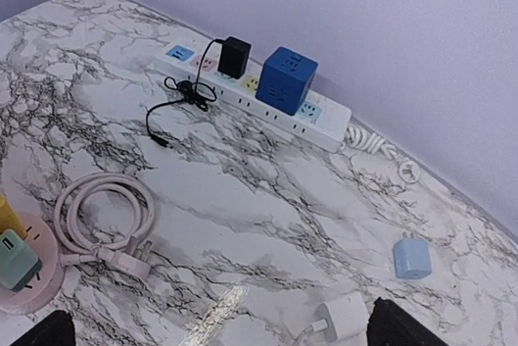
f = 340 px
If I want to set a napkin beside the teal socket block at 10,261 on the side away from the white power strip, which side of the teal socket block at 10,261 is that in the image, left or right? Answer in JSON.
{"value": "left"}
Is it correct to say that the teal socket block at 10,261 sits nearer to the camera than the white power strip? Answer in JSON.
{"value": "yes"}
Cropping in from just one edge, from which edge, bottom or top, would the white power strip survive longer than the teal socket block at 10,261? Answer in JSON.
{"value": "bottom"}
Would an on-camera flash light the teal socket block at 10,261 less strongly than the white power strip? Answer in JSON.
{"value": "no"}
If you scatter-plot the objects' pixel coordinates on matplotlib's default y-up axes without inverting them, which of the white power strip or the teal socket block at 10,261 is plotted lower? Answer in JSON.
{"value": "the white power strip"}
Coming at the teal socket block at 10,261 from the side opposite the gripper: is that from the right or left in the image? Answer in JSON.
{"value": "left"}
